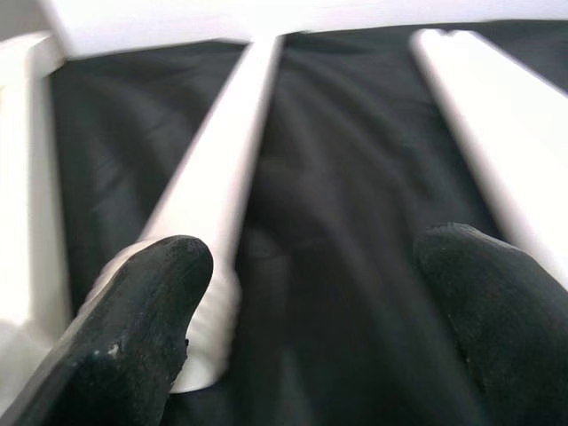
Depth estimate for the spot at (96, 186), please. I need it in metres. I'd estimate 0.238 metres.
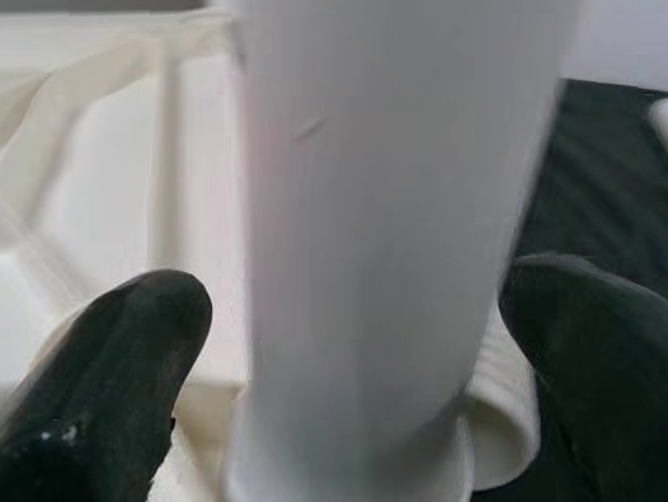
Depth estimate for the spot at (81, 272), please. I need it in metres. I'd estimate 0.237 metres.
